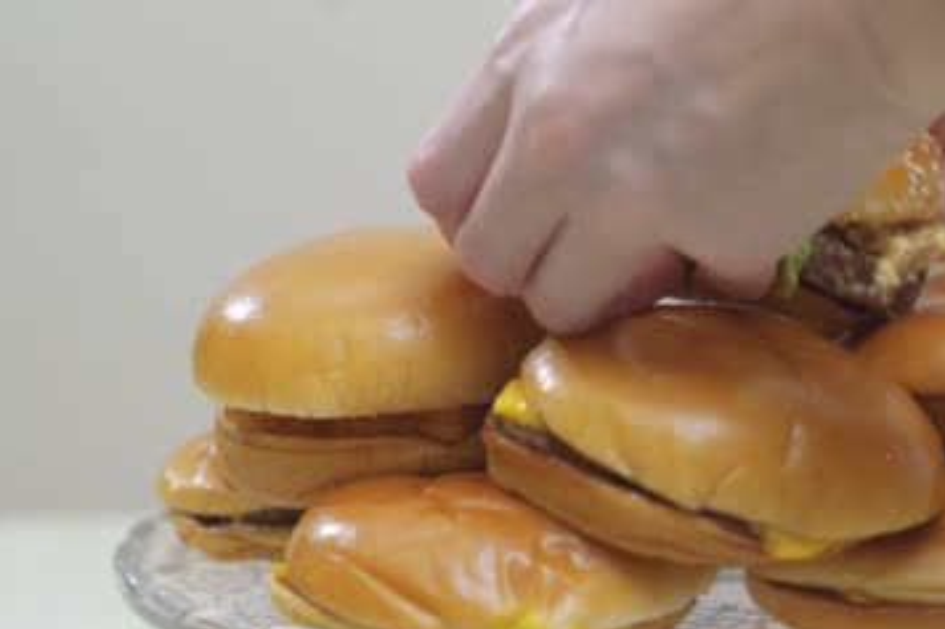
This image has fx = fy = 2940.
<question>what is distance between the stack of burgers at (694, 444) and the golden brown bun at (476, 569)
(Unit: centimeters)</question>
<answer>6 centimeters</answer>
